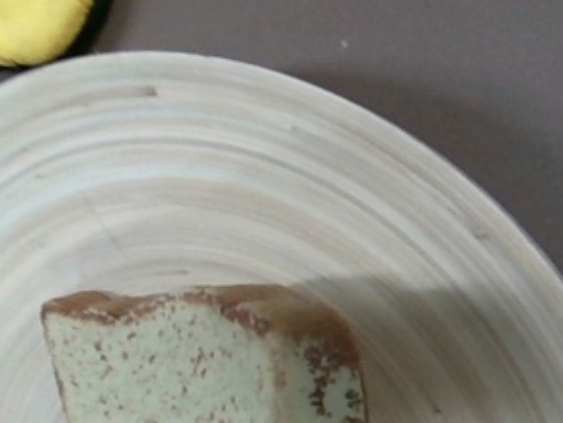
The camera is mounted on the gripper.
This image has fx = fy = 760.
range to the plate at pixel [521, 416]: 19.3 cm
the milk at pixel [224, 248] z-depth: no milk in this image
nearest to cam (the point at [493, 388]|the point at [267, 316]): the point at [267, 316]
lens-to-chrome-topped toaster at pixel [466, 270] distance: not in this picture
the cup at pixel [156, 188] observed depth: not in the image
